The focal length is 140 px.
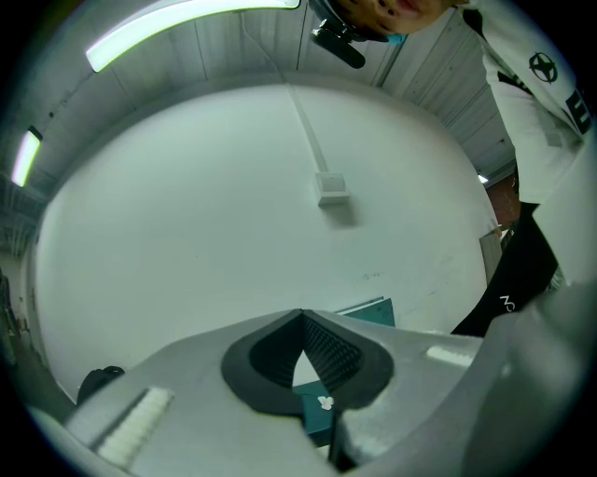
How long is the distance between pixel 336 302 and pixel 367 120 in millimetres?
845

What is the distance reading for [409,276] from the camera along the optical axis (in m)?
0.37

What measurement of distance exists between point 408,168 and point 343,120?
0.36 meters

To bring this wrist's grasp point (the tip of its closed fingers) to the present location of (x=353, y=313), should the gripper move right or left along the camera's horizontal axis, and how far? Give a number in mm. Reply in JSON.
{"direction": "right", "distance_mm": 112}

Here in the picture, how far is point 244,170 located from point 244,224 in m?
0.17

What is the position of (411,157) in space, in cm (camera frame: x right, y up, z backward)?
(55.0, 40.8, -52.8)

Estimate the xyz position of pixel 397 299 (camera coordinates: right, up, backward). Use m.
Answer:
(0.285, -0.174, -0.347)

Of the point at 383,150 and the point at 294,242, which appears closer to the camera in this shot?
the point at 294,242

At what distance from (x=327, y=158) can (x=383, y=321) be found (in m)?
0.51

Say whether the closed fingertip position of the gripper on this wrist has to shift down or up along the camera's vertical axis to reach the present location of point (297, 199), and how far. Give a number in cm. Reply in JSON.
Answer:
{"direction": "up", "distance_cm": 16.5}

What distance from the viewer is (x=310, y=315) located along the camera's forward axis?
0.10 metres

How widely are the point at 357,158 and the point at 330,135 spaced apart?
0.476 ft

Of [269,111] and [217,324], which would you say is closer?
[217,324]

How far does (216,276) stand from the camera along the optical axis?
12.01 inches

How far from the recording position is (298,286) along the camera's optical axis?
1.064ft

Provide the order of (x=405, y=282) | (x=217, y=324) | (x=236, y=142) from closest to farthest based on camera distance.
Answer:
(x=217, y=324) → (x=405, y=282) → (x=236, y=142)

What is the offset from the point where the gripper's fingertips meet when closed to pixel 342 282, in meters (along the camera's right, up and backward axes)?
(0.099, -0.054, -0.230)

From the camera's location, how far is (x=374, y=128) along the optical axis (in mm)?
541

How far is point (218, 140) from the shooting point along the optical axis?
0.41m

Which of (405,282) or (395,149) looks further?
(395,149)

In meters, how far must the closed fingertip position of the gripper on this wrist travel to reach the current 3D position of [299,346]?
0.03

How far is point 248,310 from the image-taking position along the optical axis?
296mm

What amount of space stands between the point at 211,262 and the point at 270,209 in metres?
0.20

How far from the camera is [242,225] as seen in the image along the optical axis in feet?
1.12

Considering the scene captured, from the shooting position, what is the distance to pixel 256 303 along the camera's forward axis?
0.992 ft

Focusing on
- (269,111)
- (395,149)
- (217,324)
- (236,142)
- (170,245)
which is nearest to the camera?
(217,324)

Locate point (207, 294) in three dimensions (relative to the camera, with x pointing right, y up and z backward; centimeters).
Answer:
(-22.3, -13.2, -29.1)
